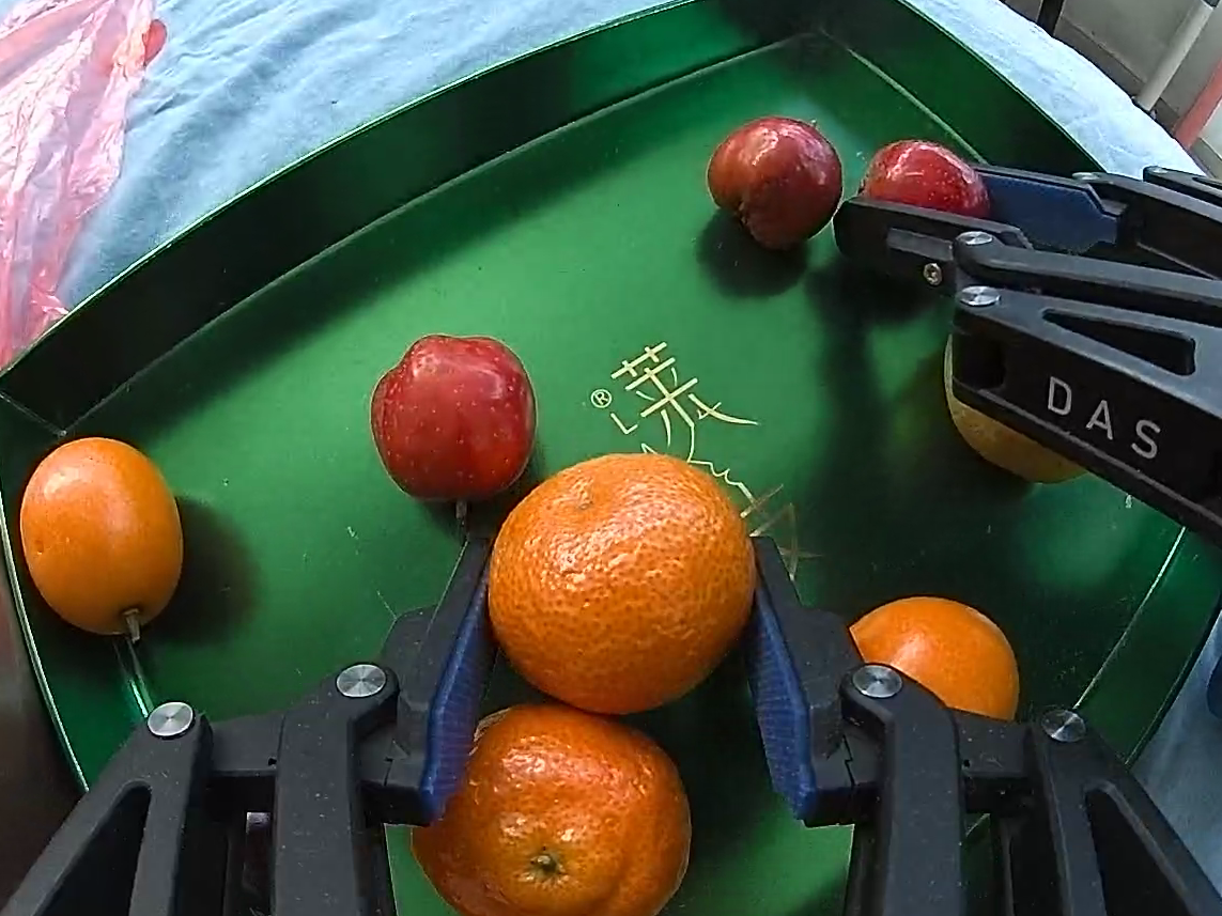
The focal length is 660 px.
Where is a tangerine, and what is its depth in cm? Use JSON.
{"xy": [619, 584], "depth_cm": 8.9}
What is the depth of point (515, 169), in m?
0.174
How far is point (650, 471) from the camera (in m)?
0.102
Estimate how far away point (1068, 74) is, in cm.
21.4
